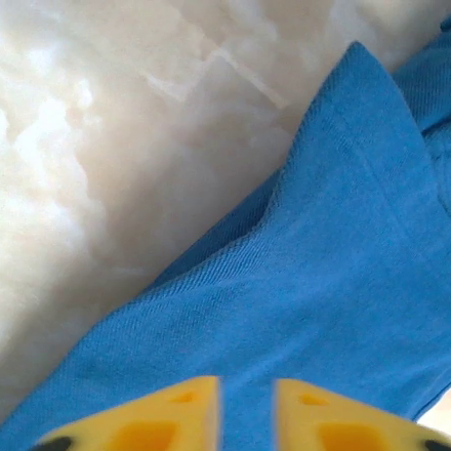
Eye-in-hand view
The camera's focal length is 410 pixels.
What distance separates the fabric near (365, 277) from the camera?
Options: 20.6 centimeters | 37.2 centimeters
20.6 centimeters
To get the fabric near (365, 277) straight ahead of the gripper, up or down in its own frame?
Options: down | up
down
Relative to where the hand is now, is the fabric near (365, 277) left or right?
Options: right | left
right
